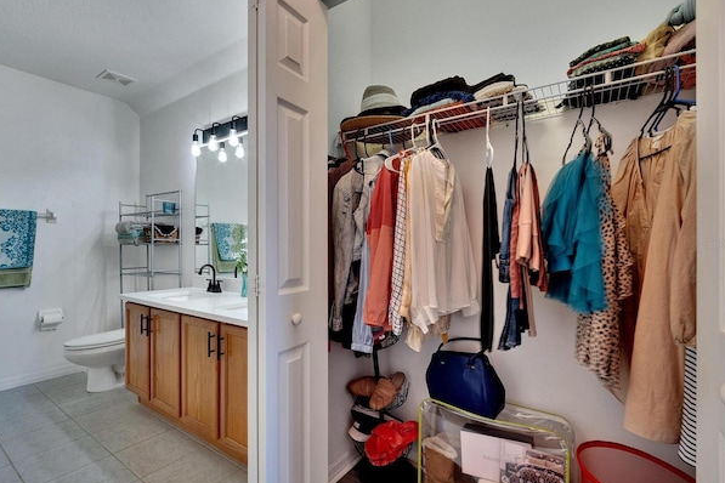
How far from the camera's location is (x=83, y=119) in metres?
3.15

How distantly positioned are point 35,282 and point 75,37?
2121 mm

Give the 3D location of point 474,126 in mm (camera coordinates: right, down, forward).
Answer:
(558, -572, 1606)

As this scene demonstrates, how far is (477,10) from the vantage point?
1674 millimetres

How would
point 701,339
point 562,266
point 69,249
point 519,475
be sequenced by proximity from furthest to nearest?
point 69,249 > point 519,475 > point 562,266 > point 701,339

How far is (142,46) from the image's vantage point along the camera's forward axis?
2.47 m

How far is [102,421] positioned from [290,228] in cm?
223

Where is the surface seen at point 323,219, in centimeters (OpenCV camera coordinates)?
(-15, -9, 128)

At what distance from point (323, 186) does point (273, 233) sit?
326 mm

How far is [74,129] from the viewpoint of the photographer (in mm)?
3107

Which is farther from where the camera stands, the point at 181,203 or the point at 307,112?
the point at 181,203

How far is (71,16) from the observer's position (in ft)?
7.08

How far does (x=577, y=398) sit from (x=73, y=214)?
13.9 feet

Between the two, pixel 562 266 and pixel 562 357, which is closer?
pixel 562 266

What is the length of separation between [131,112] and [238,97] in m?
1.75

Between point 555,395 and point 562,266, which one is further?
point 555,395

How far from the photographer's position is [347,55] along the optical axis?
6.00 ft

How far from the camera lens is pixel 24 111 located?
2.84 m

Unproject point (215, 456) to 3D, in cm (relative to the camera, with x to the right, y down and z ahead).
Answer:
(-84, 123, 182)

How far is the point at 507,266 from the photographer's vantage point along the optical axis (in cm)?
117

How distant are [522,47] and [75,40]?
3082 millimetres

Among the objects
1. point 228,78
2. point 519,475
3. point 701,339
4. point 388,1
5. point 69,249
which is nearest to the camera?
point 701,339

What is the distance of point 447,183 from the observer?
4.29ft
